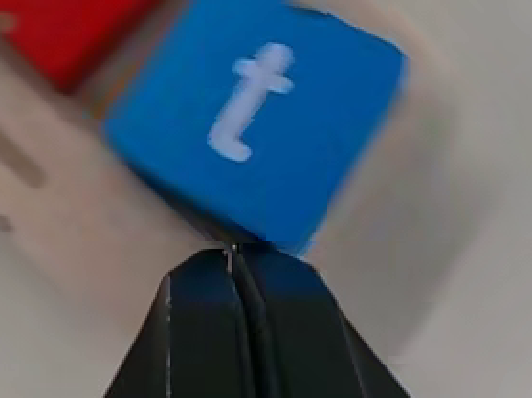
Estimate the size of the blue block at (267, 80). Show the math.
Physical size ≈ 3.1 cm
Opposite edges: (196, 203), (309, 10)
Size in the image = √((309 − 196)² + (203 − 10)²) = 224 px
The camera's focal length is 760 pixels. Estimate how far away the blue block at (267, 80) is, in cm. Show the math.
Depth = focal length × physical size ÷ size in the image = 760 × 3.1 ÷ 224 = 10.5 cm
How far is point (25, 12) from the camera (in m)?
0.111
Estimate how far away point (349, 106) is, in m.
0.102
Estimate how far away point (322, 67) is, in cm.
10.3
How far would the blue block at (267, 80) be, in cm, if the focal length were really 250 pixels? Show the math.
Depth = focal length × physical size ÷ size in the image = 250 × 3.1 ÷ 224 = 3.5 cm
